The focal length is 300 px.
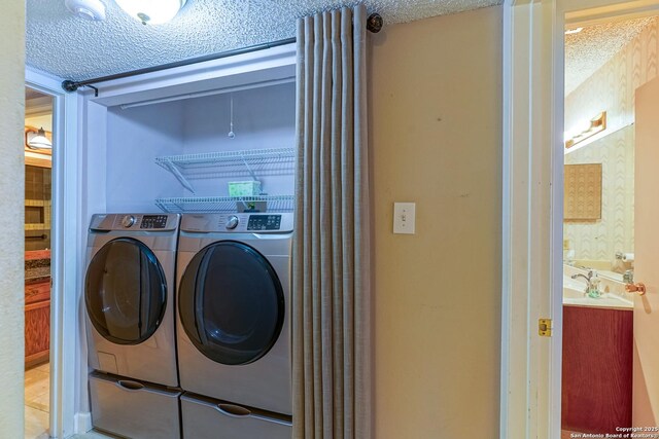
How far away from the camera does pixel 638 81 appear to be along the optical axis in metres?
1.76

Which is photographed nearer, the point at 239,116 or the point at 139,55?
the point at 139,55

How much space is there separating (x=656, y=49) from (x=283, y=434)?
2.69 meters

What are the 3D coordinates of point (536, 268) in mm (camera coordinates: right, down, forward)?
(727, 173, 1059)

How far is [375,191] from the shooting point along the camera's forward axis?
130 centimetres

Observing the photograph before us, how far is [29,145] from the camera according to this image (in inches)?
113

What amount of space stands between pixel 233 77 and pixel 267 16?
36 cm

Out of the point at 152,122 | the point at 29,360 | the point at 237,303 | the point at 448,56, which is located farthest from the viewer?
the point at 29,360

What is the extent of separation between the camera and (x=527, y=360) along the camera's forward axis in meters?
1.07

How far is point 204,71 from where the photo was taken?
1.53 m

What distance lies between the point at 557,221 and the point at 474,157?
363 mm

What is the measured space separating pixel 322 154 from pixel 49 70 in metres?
1.65

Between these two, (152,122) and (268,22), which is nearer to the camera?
(268,22)

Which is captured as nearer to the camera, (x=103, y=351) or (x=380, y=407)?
(x=380, y=407)

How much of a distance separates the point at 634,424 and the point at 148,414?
265 cm

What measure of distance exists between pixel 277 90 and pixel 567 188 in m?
2.34

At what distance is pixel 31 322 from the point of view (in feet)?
9.02

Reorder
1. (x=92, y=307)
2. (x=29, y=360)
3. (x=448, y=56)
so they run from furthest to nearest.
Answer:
(x=29, y=360)
(x=92, y=307)
(x=448, y=56)

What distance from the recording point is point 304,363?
1252 mm

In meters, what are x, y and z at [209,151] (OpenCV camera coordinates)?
(-0.93, -0.53, 2.35)

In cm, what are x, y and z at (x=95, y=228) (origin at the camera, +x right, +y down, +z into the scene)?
(-139, 5, 179)

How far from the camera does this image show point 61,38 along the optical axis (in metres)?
1.36

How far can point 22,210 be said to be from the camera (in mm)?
398
